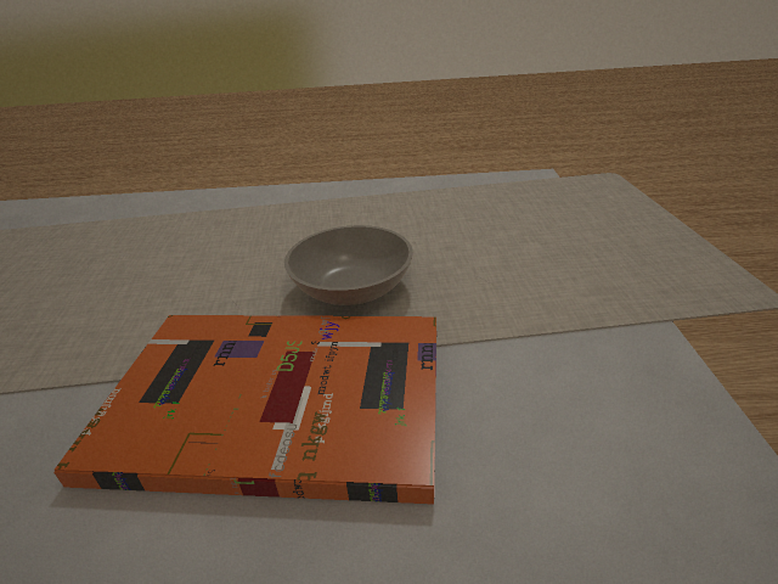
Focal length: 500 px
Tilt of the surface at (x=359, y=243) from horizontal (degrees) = 57 degrees
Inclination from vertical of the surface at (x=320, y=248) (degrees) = 30 degrees
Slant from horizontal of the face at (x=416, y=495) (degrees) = 90 degrees
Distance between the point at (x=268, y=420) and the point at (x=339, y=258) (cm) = 18 centimetres
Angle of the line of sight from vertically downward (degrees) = 56 degrees
